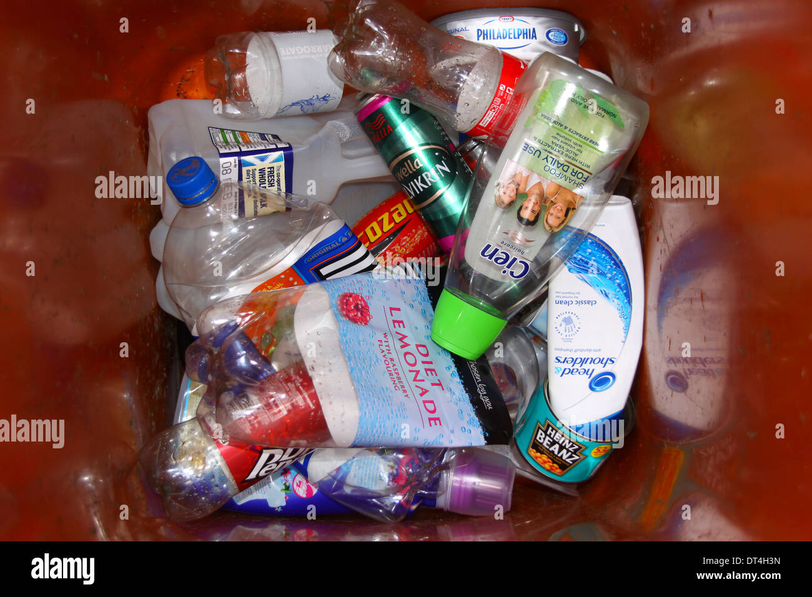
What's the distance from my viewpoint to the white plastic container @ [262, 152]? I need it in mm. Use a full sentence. The photo places the white plastic container @ [262, 152] at a depth of 559 millimetres.
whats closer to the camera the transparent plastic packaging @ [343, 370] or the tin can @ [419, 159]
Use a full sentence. Of the transparent plastic packaging @ [343, 370] and the tin can @ [419, 159], the camera is closer to the transparent plastic packaging.
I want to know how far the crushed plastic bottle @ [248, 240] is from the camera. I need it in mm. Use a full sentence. In this image, the depth of the crushed plastic bottle @ [248, 240] is roughly 550 millimetres.
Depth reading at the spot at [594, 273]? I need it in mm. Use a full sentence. Along the camera's viewing axis, the spot at [594, 273] is 542 millimetres out.
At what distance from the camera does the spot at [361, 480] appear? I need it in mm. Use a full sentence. The spot at [361, 480] lies at roughly 521 millimetres from the camera.
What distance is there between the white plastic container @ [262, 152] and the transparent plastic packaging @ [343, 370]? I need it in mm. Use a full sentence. Going straight from the white plastic container @ [262, 152] to the transparent plastic packaging @ [343, 370] covers 197 millimetres.
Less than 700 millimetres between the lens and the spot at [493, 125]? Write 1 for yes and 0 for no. 1
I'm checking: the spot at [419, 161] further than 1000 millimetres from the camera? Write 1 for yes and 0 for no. 0
